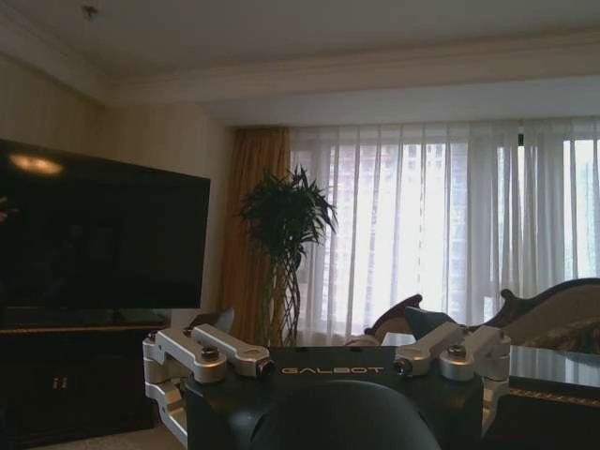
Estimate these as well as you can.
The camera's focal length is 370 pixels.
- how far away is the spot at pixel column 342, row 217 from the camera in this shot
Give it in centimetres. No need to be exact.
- 329 cm.
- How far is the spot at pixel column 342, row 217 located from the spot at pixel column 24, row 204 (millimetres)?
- 2277 mm.
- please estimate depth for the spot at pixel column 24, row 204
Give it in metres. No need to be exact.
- 2.04 m.
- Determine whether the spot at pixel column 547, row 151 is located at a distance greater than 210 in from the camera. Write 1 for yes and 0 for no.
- 0
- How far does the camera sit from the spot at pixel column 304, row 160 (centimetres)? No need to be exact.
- 344 cm.
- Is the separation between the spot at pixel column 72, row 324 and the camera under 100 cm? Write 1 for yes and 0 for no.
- 0
